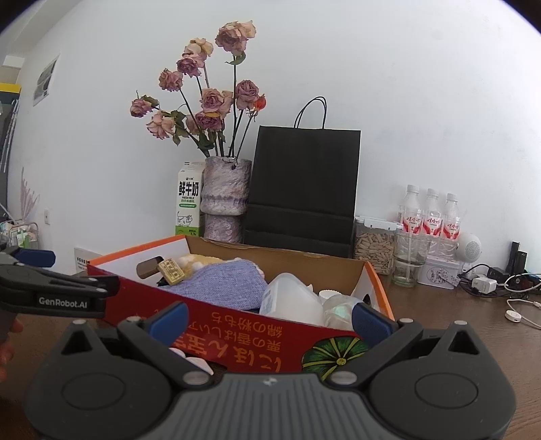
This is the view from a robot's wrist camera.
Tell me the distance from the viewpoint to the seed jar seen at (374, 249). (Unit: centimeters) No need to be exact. 55cm
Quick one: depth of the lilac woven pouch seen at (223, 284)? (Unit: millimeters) 299mm
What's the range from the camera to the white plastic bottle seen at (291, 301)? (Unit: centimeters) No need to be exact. 23cm
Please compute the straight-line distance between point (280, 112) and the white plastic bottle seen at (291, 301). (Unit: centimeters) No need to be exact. 60cm
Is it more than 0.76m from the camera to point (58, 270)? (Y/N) Y
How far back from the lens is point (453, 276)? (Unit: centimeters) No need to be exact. 47cm
